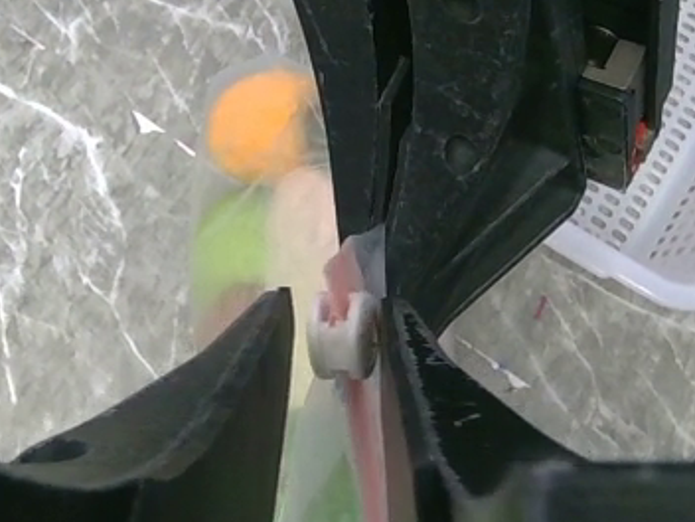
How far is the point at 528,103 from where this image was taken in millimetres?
162

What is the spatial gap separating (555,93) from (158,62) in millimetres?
436

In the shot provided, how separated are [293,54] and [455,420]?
483 millimetres

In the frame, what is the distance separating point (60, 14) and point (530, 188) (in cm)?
47.3

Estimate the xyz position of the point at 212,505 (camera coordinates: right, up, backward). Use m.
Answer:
(-0.015, -0.027, -0.087)

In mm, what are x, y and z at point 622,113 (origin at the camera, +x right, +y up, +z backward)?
(58, 31, -160)

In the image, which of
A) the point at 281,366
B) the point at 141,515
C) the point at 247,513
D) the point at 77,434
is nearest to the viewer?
the point at 141,515

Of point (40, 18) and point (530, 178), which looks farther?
point (40, 18)

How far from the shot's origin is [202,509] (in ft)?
0.269

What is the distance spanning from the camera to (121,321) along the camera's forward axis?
49.9 cm

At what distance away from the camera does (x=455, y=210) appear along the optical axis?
0.504 feet

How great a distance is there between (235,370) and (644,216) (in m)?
0.459

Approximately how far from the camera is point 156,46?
54.1 centimetres

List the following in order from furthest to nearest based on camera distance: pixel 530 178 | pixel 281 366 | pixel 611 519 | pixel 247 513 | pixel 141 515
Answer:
pixel 530 178 → pixel 281 366 → pixel 247 513 → pixel 141 515 → pixel 611 519

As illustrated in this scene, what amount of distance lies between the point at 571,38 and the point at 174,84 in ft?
1.426

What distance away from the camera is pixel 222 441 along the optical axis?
0.089m

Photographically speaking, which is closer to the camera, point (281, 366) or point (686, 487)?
point (686, 487)

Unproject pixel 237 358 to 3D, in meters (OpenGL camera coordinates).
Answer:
(-0.015, -0.014, -0.110)

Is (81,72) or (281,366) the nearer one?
(281,366)

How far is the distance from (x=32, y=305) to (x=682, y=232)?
0.412 meters

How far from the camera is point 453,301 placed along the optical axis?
19.3 centimetres

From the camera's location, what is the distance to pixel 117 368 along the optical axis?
49.3 centimetres

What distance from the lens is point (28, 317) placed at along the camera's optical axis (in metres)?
0.501
